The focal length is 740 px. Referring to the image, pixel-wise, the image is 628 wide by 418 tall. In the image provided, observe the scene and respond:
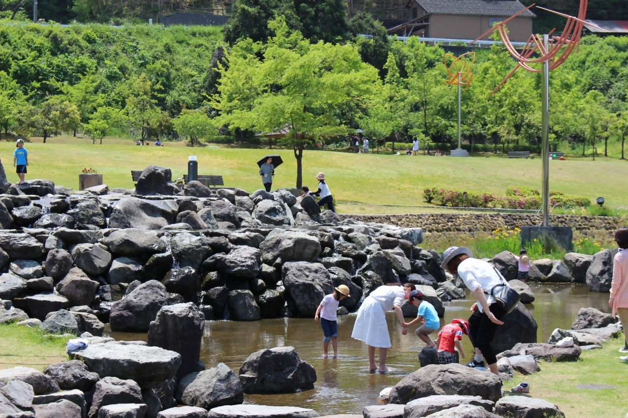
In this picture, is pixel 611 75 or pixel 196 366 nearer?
pixel 196 366

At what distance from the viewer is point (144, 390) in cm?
923

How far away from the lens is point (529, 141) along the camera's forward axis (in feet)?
197

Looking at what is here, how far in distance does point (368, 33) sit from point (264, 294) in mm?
53585

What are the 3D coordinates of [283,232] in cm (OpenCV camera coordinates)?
(-79, 59, 1906)

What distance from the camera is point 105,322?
53.3 ft

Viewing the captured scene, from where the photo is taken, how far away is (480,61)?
73.4 metres

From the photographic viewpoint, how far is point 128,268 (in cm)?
1728

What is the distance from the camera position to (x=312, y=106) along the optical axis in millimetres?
34312

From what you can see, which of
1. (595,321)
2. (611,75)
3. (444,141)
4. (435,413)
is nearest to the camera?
(435,413)

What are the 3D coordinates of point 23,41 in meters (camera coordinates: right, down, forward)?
(-24.14, -13.96, 61.88)

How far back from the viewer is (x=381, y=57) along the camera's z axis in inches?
2616

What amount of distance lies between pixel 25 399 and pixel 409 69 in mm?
56876

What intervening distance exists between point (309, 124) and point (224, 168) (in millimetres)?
7076

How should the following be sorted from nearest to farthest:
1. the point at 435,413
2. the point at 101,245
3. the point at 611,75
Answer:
the point at 435,413 < the point at 101,245 < the point at 611,75

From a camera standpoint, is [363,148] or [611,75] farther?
[611,75]

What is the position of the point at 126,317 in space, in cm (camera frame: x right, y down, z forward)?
(-371, 215, 1476)

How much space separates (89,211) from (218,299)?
5.69 meters

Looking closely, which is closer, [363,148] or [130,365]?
[130,365]

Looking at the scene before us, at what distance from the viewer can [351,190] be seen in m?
37.5

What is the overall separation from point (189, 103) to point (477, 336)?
2131 inches

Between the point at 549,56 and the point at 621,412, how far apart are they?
1835 cm

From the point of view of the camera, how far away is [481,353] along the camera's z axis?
9164mm
